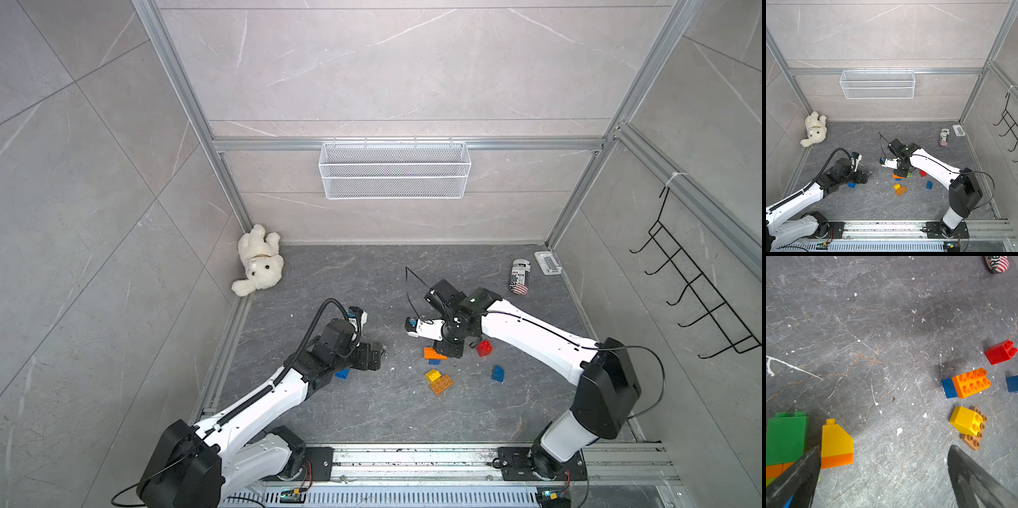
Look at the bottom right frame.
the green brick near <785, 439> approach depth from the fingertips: 0.030 m
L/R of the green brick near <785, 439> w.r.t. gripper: left
